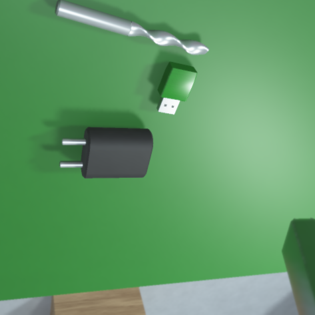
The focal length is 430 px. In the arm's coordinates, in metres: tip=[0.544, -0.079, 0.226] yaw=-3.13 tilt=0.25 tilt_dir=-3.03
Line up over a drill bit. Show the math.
Drill bit: at (124, 26)
Going straight down, the gripper lands at: (75, 35)
Offset right in the image ≈ 0.027 m
Offset up in the image ≈ 0.006 m
Image right, in the arm's axes = (cos(yaw), sin(yaw)) = (cos(-3.13), sin(-3.13)) = (-1.000, -0.012)
Image up, in the arm's axes = (-sin(yaw), cos(yaw)) = (0.012, -1.000)
Move = offset right × image right + offset up × image up = 0.027 × (-1.000, -0.012) + 0.006 × (0.012, -1.000) = (-0.027, -0.006) m
Target = tip + move = (0.544, -0.079) + (-0.027, -0.006) = (0.517, -0.085) m
Distance to move = √((-0.027)² + (-0.006)²) = 0.028 m
Lined up already (within 0.02 m)? 0.028 ≥ 0.02, so no
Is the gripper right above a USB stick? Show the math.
USB stick: at (175, 86)
Going straight down, the gripper lands at: (75, 35)
Offset right in the image ≈ 0.057 m
Offset up in the image ≈ -0.037 m
Image right, in the arm's axes = (cos(yaw), sin(yaw)) = (cos(-3.13), sin(-3.13)) = (-1.000, -0.012)
Image up, in the arm's axes = (-sin(yaw), cos(yaw)) = (0.012, -1.000)
Move = offset right × image right + offset up × image up = 0.057 × (-1.000, -0.012) + (-0.037) × (0.012, -1.000) = (-0.057, 0.036) m
Target = tip + move = (0.544, -0.079) + (-0.057, 0.036) = (0.487, -0.043) m
Distance to move = √((-0.057)² + 0.036²) = 0.067 m
Lined up (within 0.02 m)? 0.067 ≥ 0.02, so no
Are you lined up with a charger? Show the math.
Charger: at (112, 152)
Going straight down, the gripper lands at: (75, 35)
Offset right in the image ≈ 0.012 m
Offset up in the image ≈ -0.073 m
Image right, in the arm's axes = (cos(yaw), sin(yaw)) = (cos(-3.13), sin(-3.13)) = (-1.000, -0.012)
Image up, in the arm's axes = (-sin(yaw), cos(yaw)) = (0.012, -1.000)
Move = offset right × image right + offset up × image up = 0.012 × (-1.000, -0.012) + (-0.073) × (0.012, -1.000) = (-0.013, 0.073) m
Target = tip + move = (0.544, -0.079) + (-0.013, 0.073) = (0.531, -0.006) m
Distance to move = √((-0.013)² + 0.073²) = 0.074 m
Lined up (within 0.02 m)? 0.074 ≥ 0.02, so no
